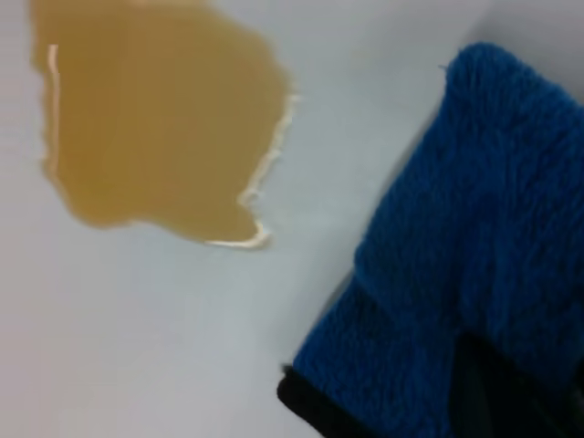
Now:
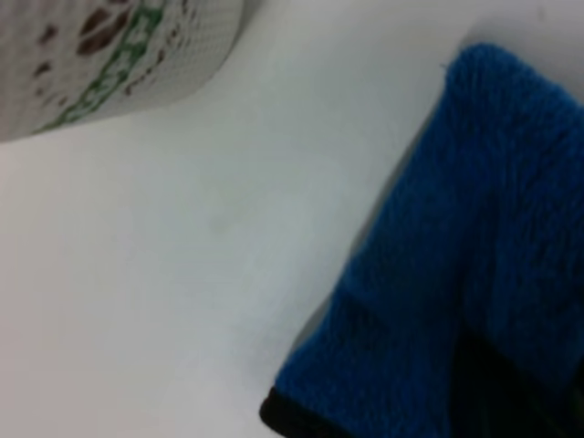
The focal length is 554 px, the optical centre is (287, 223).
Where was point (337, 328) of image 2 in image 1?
moved
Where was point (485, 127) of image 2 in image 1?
moved
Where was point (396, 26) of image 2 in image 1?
out of view
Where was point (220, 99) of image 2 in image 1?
out of view
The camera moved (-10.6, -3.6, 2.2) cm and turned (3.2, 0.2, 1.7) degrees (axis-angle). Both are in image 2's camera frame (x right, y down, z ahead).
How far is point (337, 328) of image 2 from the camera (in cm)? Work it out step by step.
Same point in image 1: it moved, so can't triangulate
Depth ≈ 13.4 cm
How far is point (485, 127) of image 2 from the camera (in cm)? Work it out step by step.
Same point in image 1: it moved, so can't triangulate
Depth ≈ 12.6 cm
